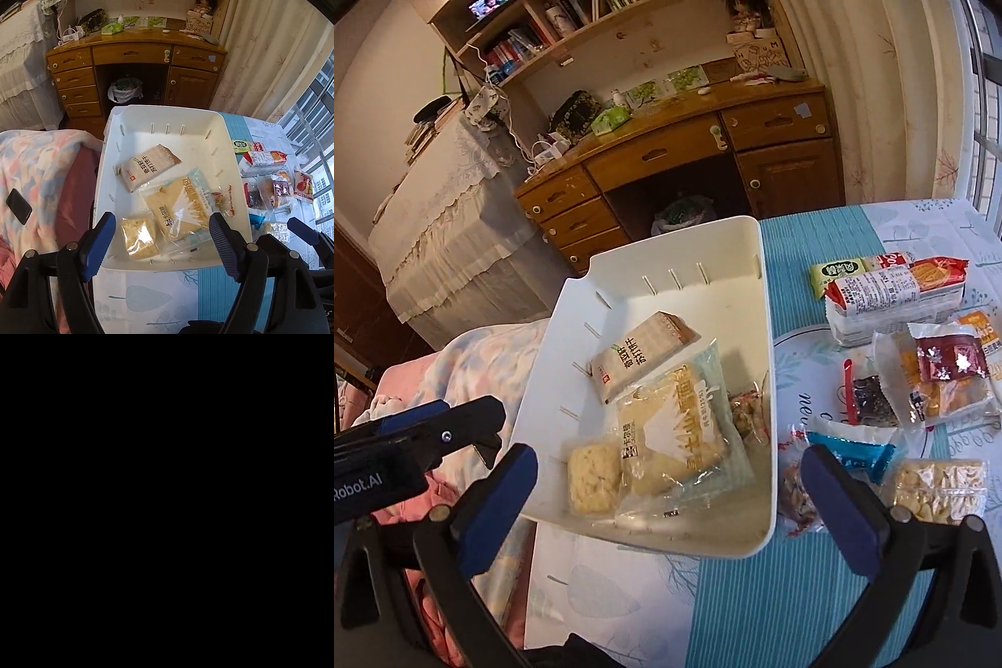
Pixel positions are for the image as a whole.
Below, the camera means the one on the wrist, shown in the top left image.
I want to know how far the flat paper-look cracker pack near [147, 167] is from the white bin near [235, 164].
Best guess: 17.1 centimeters.
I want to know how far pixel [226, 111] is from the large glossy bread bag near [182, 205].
Best guess: 74.7 centimeters.
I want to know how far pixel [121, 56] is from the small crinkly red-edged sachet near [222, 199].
Best guess: 91.7 centimeters.
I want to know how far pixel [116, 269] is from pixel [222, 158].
Best guess: 28.1 centimeters.
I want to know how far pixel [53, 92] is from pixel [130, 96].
Best guess: 62.4 centimeters.
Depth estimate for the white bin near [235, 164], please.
Approximately 27.0 centimeters.
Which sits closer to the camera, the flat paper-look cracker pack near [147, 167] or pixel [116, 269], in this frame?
Pixel [116, 269], by the look of it.
